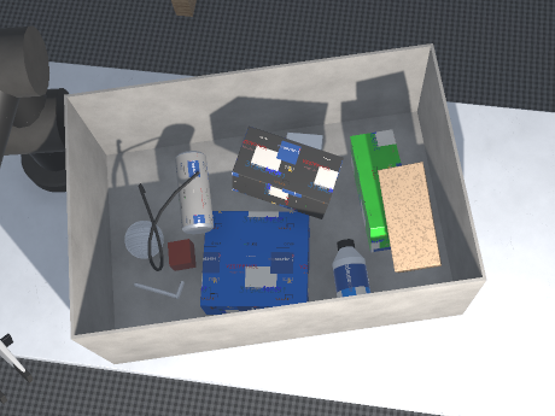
Prompt: The spot at pixel 480,347 to the can located at 194,193, how far? Report lengths in metres. Roughly is fine. Just the number.
Response: 0.5

Prompt: The box located at 409,217 to the block located at 181,255, how far? Report lengths in metres. Roughly is fine. Just the number.
Response: 0.4

Prompt: The spot at pixel 340,287 to the spot at pixel 430,60, how far? Report lengths in metres. Roughly is fine. Just the number.
Response: 0.4

Prompt: The spot at pixel 101,68 to the spot at pixel 430,111, how far? Report lengths in metres. Roughly is fine. Just the number.
Response: 0.7

